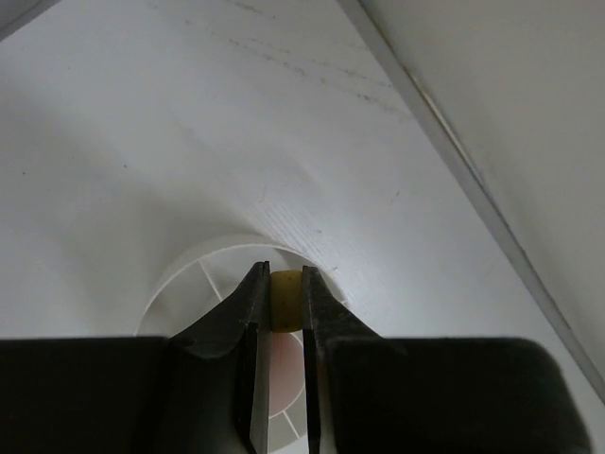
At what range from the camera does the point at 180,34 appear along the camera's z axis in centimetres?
29.3

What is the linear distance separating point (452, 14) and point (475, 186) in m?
0.18

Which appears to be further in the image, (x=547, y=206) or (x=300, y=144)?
(x=547, y=206)

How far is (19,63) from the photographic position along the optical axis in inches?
10.38

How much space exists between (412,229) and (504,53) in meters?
0.17

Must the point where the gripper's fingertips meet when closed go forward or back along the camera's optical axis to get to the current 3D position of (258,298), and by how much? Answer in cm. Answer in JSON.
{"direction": "back", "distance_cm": 4.4}

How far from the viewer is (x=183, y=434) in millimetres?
47

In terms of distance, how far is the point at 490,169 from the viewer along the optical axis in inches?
15.13

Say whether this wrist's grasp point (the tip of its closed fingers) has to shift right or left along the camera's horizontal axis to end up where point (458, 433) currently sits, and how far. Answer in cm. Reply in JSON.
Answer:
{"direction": "right", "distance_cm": 1.8}

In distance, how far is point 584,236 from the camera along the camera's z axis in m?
0.34

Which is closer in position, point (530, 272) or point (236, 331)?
point (236, 331)

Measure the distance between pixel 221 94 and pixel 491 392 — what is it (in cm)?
31.7

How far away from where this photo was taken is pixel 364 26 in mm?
345

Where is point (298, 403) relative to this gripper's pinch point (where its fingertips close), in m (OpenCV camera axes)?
(0.001, 0.108, 0.117)

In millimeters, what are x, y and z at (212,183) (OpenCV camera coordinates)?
(-79, -42, 313)

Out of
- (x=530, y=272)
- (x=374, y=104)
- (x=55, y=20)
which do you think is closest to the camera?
(x=55, y=20)

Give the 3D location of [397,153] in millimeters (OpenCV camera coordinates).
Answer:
(90, -77, 362)

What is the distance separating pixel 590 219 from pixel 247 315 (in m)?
0.36

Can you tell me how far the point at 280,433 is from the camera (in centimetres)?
26.0

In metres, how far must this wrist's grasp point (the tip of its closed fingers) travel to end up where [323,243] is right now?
0.20

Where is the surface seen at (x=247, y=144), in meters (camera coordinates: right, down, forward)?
(-0.050, -0.076, 0.318)

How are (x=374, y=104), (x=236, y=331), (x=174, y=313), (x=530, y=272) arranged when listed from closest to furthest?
(x=236, y=331) < (x=174, y=313) < (x=374, y=104) < (x=530, y=272)

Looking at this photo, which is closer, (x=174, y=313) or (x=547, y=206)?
(x=174, y=313)

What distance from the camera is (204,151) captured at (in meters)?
0.31

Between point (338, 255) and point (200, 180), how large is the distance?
0.14 m

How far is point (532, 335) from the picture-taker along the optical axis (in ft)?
1.46

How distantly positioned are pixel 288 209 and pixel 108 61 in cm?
18.4
